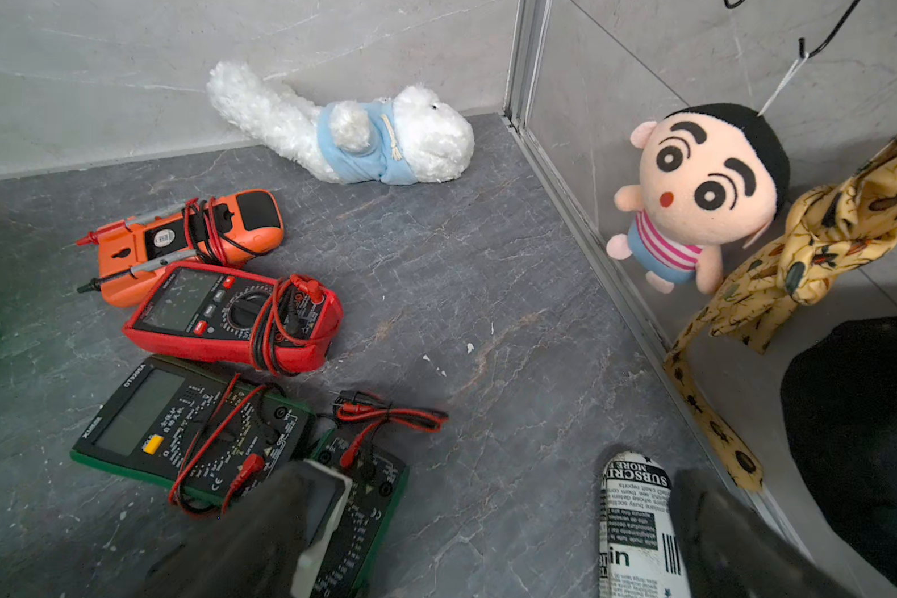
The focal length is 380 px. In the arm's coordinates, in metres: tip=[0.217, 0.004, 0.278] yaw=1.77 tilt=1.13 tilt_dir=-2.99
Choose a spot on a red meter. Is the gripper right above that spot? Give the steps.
Red meter: at (230, 314)
Where the gripper would land: (460, 554)
Error right in the image ≈ -0.222 m
Error up in the image ≈ 0.161 m
Image right, in the arm's axes = (cos(yaw), sin(yaw)) = (cos(1.77), sin(1.77)) = (-0.198, 0.980)
Image up, in the arm's axes = (-sin(yaw), cos(yaw)) = (-0.980, -0.198)
Move = error right * image right + error up * image up = -0.222 * (-0.198, 0.980) + 0.161 * (-0.980, -0.198) = (-0.114, -0.249) m
New position = tip + move = (0.217, 0.004) + (-0.114, -0.249) = (0.103, -0.245) m
Length of the move = sqrt((-0.114)^2 + (-0.249)^2) = 0.274 m
Lined up (within 0.02 m)? 0.274 >= 0.02, so no
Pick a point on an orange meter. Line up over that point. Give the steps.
Orange meter: at (189, 237)
Where the gripper would land: (460, 554)
Error right in the image ≈ -0.298 m
Error up in the image ≈ 0.243 m
Image right, in the arm's axes = (cos(yaw), sin(yaw)) = (cos(1.77), sin(1.77)) = (-0.198, 0.980)
Image up, in the arm's axes = (-sin(yaw), cos(yaw)) = (-0.980, -0.198)
Move = error right * image right + error up * image up = -0.298 * (-0.198, 0.980) + 0.243 * (-0.980, -0.198) = (-0.179, -0.340) m
New position = tip + move = (0.217, 0.004) + (-0.179, -0.340) = (0.038, -0.336) m
Length of the move = sqrt((-0.179)^2 + (-0.340)^2) = 0.384 m
Lined up before moving (within 0.02 m)? 0.384 >= 0.02, so no
